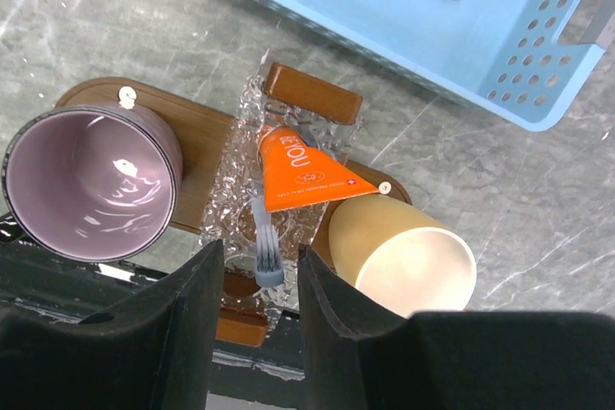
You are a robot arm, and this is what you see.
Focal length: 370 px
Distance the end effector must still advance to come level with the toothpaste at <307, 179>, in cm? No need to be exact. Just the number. 3
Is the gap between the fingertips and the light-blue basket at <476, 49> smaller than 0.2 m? no
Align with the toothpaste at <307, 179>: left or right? right
